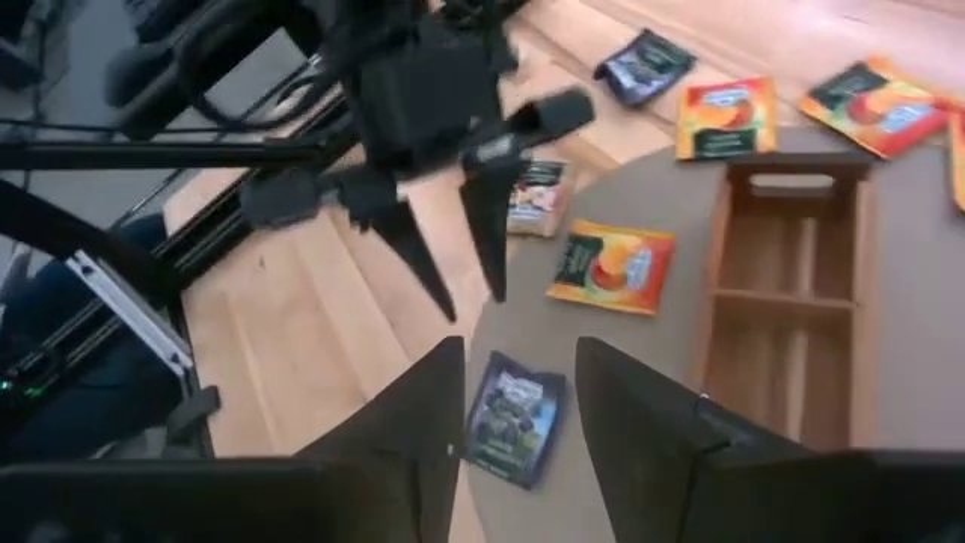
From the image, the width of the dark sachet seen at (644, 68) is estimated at 6.9 centimeters.
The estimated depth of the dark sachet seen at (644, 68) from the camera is 42.4 centimeters.
